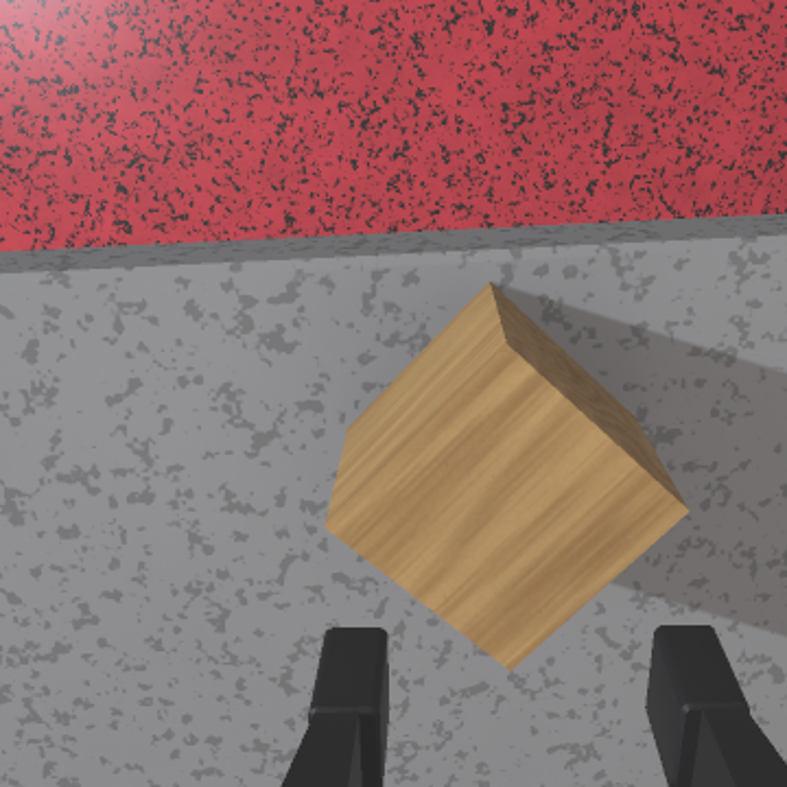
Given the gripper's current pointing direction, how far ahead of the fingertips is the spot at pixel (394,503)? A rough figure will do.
4 centimetres
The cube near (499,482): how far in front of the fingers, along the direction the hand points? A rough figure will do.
4 centimetres
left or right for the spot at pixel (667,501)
right
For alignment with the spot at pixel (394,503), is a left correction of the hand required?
yep
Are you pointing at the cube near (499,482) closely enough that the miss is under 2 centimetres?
yep
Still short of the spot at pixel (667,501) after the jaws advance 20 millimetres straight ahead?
yep
